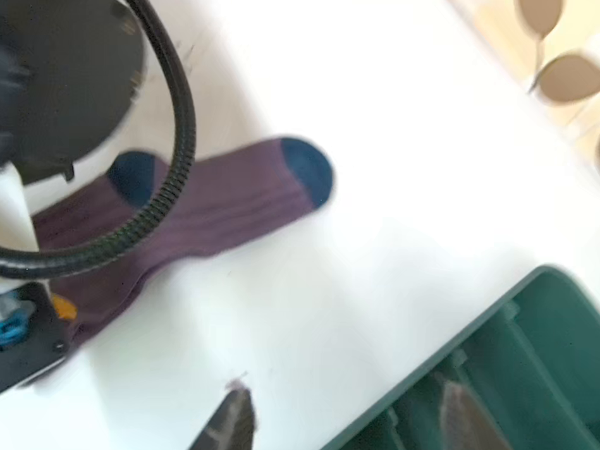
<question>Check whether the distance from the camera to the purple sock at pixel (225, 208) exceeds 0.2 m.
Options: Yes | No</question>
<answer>Yes</answer>
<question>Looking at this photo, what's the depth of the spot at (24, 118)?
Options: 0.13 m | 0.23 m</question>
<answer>0.13 m</answer>
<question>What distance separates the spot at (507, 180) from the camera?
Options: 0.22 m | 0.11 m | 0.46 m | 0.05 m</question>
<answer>0.46 m</answer>
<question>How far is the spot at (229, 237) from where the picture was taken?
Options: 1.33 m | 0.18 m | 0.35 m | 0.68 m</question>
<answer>0.35 m</answer>
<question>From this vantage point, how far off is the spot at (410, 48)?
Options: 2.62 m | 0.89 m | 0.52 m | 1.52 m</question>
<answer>0.52 m</answer>
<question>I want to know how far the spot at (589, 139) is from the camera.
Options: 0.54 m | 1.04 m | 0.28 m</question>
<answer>0.54 m</answer>
